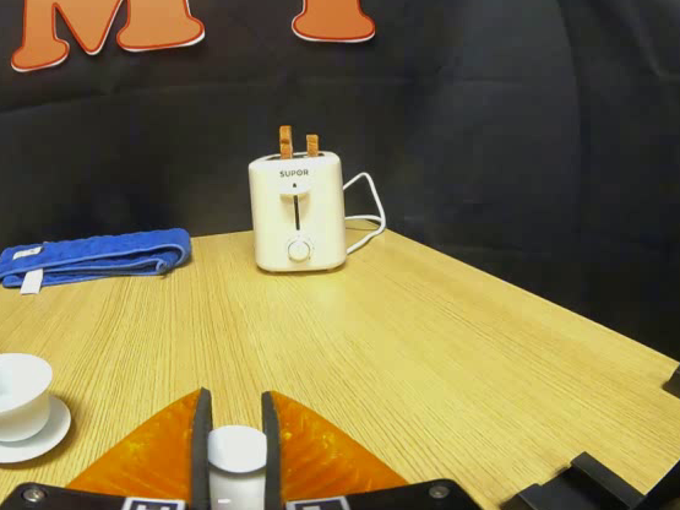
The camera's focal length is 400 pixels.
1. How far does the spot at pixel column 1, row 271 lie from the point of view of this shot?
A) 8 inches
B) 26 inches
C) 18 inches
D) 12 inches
C
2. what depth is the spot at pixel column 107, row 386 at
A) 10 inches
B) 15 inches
A
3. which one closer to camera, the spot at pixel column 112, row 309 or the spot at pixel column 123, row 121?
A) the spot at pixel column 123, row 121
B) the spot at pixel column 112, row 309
B
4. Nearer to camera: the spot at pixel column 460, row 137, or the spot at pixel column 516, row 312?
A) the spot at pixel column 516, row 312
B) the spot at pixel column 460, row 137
A
